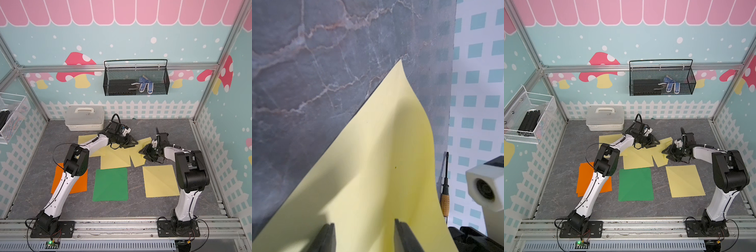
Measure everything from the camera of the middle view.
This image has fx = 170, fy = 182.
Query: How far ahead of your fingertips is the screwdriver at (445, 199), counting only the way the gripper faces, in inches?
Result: 10.8 inches.
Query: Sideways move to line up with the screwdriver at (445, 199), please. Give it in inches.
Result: Right by 8.8 inches.
